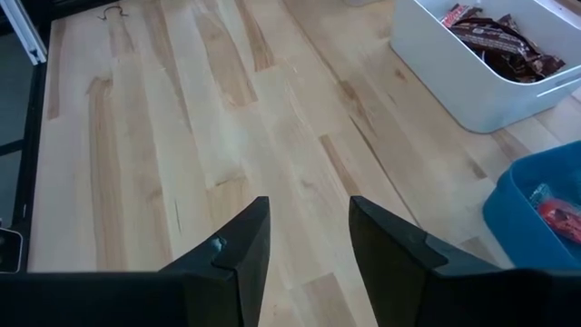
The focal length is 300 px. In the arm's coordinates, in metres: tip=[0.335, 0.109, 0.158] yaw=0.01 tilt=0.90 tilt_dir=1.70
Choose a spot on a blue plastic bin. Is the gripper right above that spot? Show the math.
Blue plastic bin: at (537, 249)
Where the gripper would land: (332, 281)
Error right in the picture ≈ 0.147 m
Error up in the picture ≈ 0.012 m
Picture right, in the arm's axes = (cos(yaw), sin(yaw)) = (cos(0.01), sin(0.01)) = (1.000, 0.010)
Picture up, in the arm's axes = (-sin(yaw), cos(yaw)) = (-0.010, 1.000)
Move = error right · picture right + error up · picture up = 0.147 · (1.000, 0.010) + 0.012 · (-0.010, 1.000) = (0.147, 0.013) m
Target = tip + move = (0.335, 0.109) + (0.147, 0.013) = (0.482, 0.122) m
Distance to move = √(0.147² + 0.013²) = 0.148 m
Lined up (within 0.02 m)? 0.148 ≥ 0.02, so no
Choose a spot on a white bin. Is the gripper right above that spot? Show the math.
White bin: at (488, 101)
Where the gripper would land: (332, 281)
Error right in the picture ≈ 0.153 m
Error up in the picture ≈ 0.141 m
Picture right, in the arm's axes = (cos(yaw), sin(yaw)) = (cos(0.01), sin(0.01)) = (1.000, 0.010)
Picture up, in the arm's axes = (-sin(yaw), cos(yaw)) = (-0.010, 1.000)
Move = error right · picture right + error up · picture up = 0.153 · (1.000, 0.010) + 0.141 · (-0.010, 1.000) = (0.152, 0.143) m
Target = tip + move = (0.335, 0.109) + (0.152, 0.143) = (0.487, 0.252) m
Distance to move = √(0.152² + 0.143²) = 0.209 m
Lined up (within 0.02 m)? 0.209 ≥ 0.02, so no
